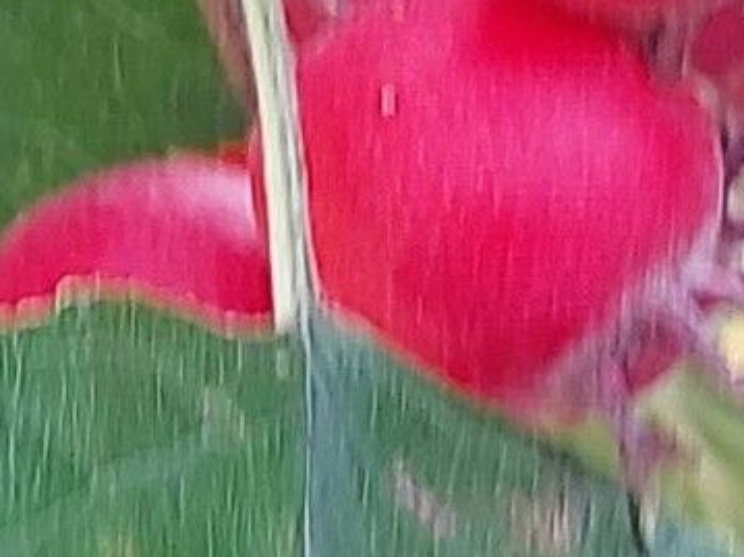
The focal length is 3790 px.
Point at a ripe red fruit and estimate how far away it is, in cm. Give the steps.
Location: (508, 191)
Endpoints: (347, 21), (666, 357)
Apparent size = sqrt((666 - 347)**2 + (357 - 21)**2) = 463 px
Real size ~ 1.4 cm
Distance from the camera = focal length * real size / apparent size = 3790 * 1.4 / 463 = 11.5 cm
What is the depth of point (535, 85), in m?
0.112
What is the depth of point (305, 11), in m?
0.122
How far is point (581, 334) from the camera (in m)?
0.112
